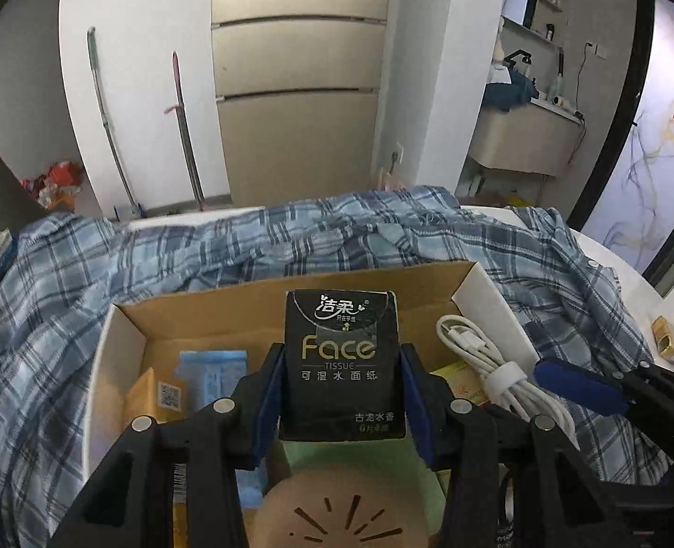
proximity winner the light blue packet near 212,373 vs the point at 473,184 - The light blue packet near 212,373
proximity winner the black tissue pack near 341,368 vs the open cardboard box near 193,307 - The black tissue pack
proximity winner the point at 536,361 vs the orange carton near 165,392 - The orange carton near 165,392
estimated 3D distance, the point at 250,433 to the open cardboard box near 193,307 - 109 millimeters
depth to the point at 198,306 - 155 millimeters
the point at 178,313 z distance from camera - 154 millimeters
